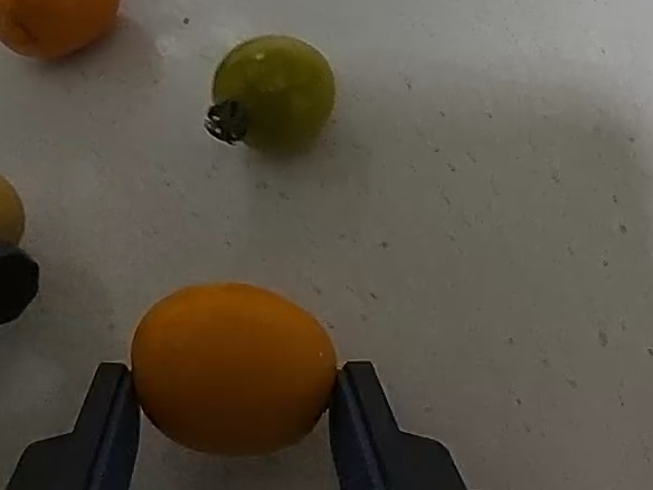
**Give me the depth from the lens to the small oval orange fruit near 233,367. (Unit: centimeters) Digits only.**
10.7

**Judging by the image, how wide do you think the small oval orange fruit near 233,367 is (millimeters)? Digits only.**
34

